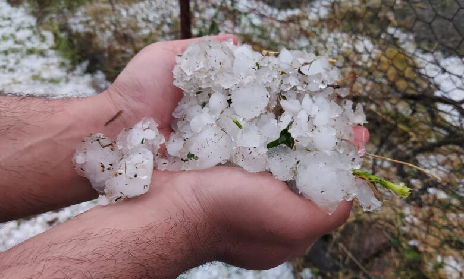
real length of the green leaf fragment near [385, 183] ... 4.2 cm
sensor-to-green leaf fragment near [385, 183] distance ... 32.3 cm
